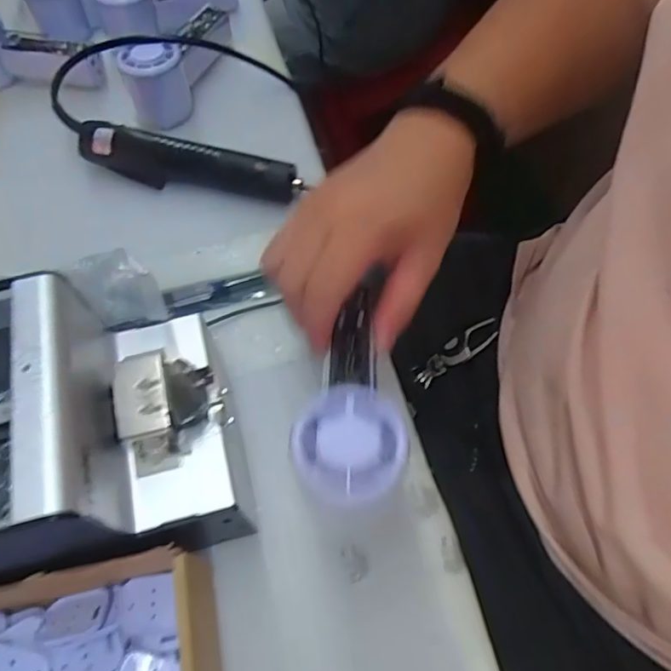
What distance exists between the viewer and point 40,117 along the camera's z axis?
58.4 cm

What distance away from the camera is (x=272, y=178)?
452 millimetres

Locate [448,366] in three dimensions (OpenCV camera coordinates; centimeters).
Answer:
(9.4, 2.8, 45.1)

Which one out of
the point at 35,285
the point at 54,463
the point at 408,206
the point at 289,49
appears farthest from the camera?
the point at 289,49

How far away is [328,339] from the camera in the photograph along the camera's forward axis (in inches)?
11.80

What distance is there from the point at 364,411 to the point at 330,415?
0.67 inches

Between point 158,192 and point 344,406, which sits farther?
point 158,192

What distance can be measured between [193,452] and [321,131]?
2.635 ft

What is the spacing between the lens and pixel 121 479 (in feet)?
0.88

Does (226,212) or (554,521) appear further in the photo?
(226,212)

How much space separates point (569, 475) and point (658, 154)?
0.18 m

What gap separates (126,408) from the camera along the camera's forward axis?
10.60 inches

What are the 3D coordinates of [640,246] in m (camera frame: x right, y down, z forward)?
(0.149, -0.043, 0.267)

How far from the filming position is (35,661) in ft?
0.93

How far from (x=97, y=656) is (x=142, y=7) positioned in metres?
0.58

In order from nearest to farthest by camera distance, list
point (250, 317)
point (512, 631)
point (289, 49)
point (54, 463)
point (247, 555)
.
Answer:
point (54, 463)
point (247, 555)
point (250, 317)
point (512, 631)
point (289, 49)

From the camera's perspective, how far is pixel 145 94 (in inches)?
19.23

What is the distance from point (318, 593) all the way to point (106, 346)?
19.9 cm

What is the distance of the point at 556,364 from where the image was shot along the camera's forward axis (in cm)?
32.1

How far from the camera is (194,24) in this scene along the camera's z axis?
1.791ft

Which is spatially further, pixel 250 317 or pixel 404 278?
pixel 250 317

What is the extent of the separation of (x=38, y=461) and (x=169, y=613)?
0.441ft

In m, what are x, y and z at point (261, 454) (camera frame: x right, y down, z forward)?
(-0.051, 0.081, 0.354)
